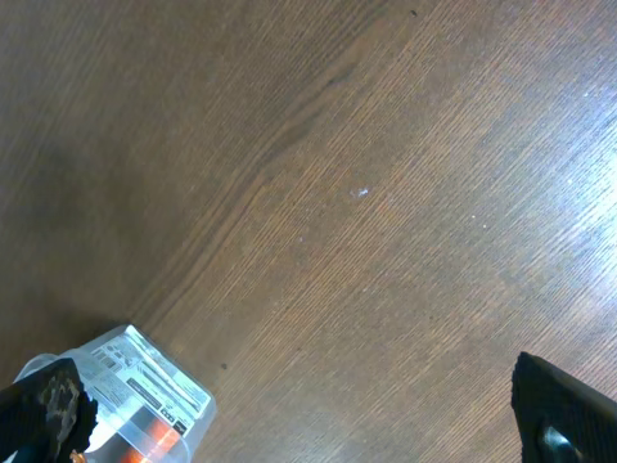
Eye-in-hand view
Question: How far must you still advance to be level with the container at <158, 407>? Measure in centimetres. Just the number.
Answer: 14.4

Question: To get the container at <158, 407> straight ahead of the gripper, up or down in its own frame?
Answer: down

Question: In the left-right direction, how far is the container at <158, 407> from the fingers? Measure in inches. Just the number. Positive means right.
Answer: -3.5

